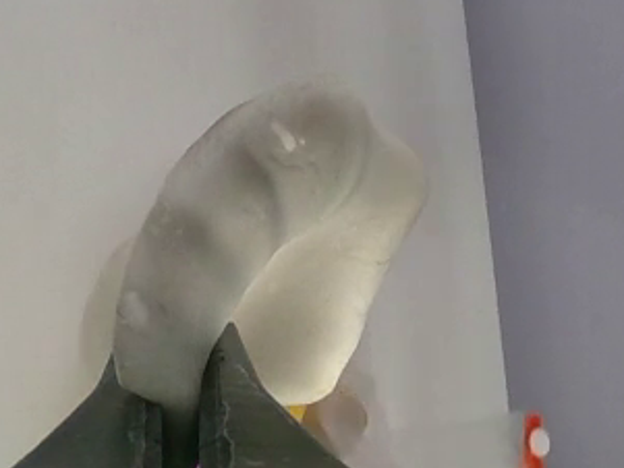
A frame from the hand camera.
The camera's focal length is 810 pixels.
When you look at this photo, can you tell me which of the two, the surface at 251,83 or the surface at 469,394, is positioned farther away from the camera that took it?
surface at 469,394
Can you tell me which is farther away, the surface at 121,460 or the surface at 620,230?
surface at 620,230
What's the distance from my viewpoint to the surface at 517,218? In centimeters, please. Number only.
88
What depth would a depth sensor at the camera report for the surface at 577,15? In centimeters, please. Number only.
83
